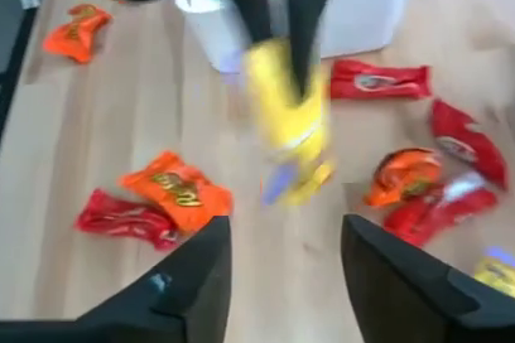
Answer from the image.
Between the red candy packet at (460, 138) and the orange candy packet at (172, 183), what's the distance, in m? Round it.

0.22

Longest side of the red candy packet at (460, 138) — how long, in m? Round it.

0.07

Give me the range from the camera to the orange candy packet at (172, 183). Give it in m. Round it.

0.32

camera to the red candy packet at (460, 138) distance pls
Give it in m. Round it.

0.30

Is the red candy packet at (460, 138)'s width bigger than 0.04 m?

nope

